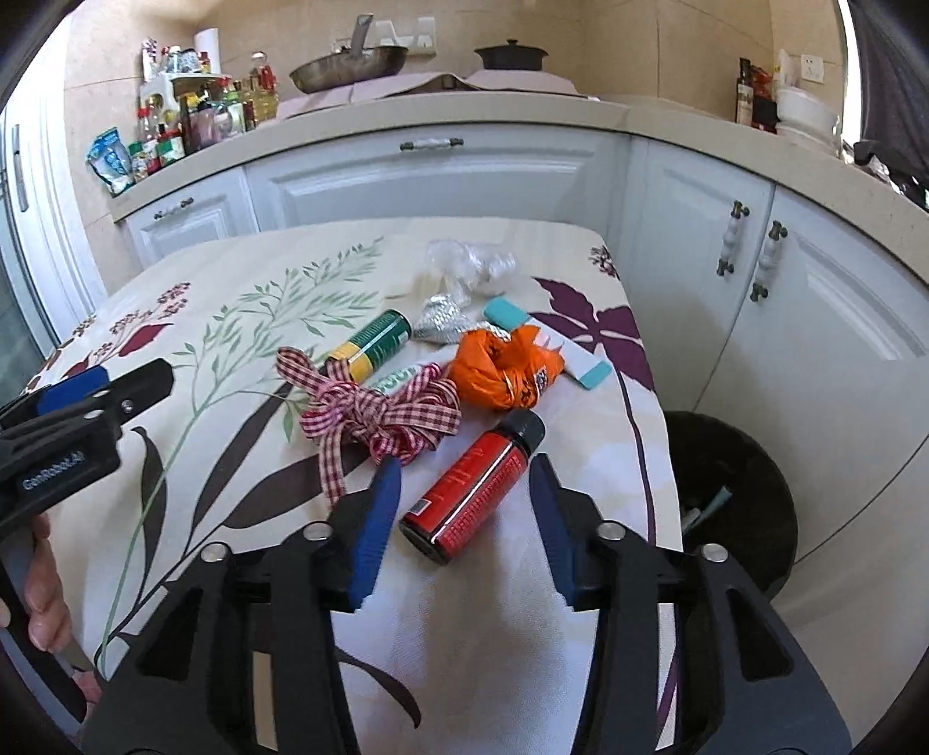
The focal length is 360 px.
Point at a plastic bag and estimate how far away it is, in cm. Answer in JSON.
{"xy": [469, 268], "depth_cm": 23.3}
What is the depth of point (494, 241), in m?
0.348
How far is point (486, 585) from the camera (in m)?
0.113
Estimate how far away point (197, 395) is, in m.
0.192
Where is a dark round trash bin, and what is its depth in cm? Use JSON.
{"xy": [711, 455], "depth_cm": 38.7}
